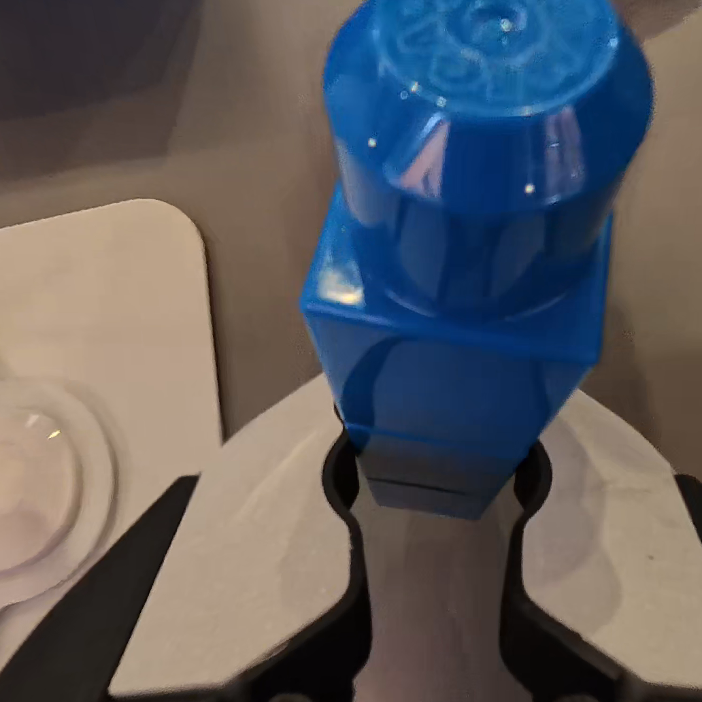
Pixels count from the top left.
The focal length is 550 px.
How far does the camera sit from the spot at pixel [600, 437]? 3.6 inches.
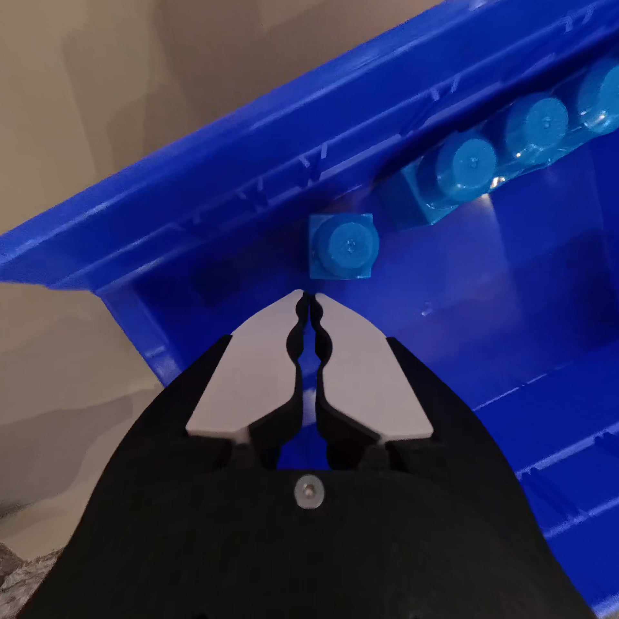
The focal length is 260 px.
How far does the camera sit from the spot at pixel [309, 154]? 3.3 inches.
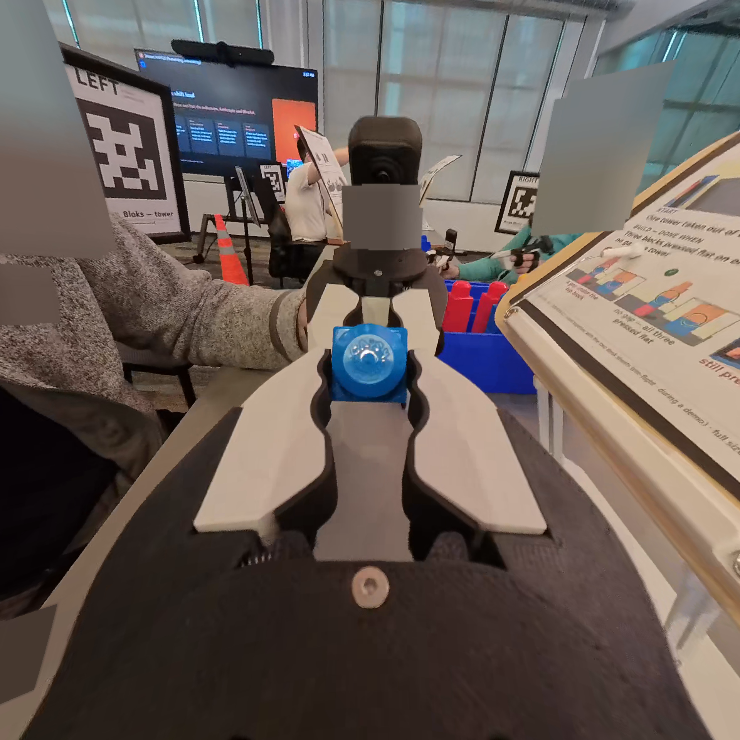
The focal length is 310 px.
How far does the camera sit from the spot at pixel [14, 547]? 10.1 inches.
